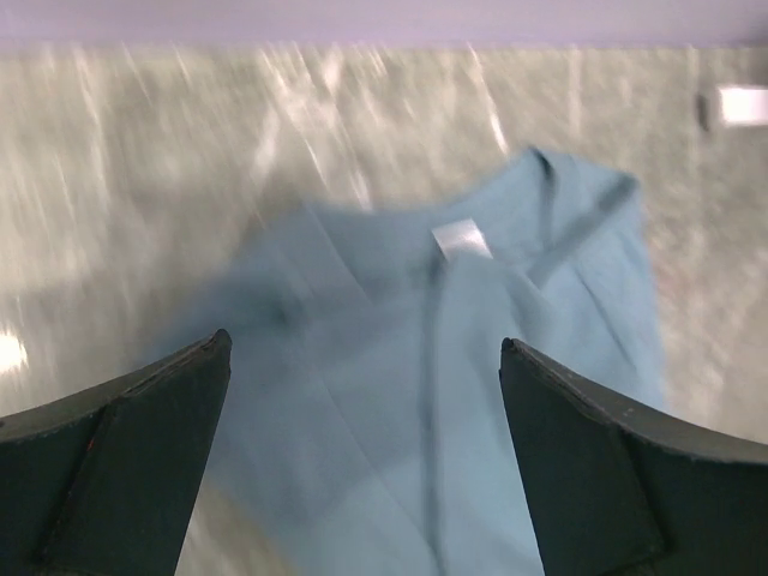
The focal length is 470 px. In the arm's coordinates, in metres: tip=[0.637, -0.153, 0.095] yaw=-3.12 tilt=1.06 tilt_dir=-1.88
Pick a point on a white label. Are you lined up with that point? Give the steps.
White label: at (460, 237)
Going straight down, the gripper lands at: (292, 342)
Gap right in the picture ≈ 0.092 m
Gap up in the picture ≈ 0.056 m
Picture right, in the arm's axes = (cos(yaw), sin(yaw)) = (cos(-3.12), sin(-3.12)) = (-1.000, -0.022)
Picture up, in the arm's axes = (-sin(yaw), cos(yaw)) = (0.022, -1.000)
Move = gap right · picture right + gap up · picture up = 0.092 · (-1.000, -0.022) + 0.056 · (0.022, -1.000) = (-0.091, -0.058) m
Goal = tip + move = (0.637, -0.153) + (-0.091, -0.058) = (0.546, -0.211) m
Length of the move = √((-0.091)² + (-0.058)²) = 0.108 m
Lined up (within 0.02 m)? 0.108 ≥ 0.02, so no
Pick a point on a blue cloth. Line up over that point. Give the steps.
Blue cloth: at (364, 443)
Going straight down, the gripper lands at: (292, 342)
Gap right in the picture ≈ 0.038 m
Gap up in the picture ≈ -0.049 m
Picture right, in the arm's axes = (cos(yaw), sin(yaw)) = (cos(-3.12), sin(-3.12)) = (-1.000, -0.022)
Picture up, in the arm's axes = (-sin(yaw), cos(yaw)) = (0.022, -1.000)
Move = gap right · picture right + gap up · picture up = 0.038 · (-1.000, -0.022) + (-0.049) · (0.022, -1.000) = (-0.039, 0.048) m
Goal = tip + move = (0.637, -0.153) + (-0.039, 0.048) = (0.598, -0.105) m
Length of the move = √((-0.039)² + 0.048²) = 0.062 m
Lined up already (within 0.02 m)? 0.062 ≥ 0.02, so no
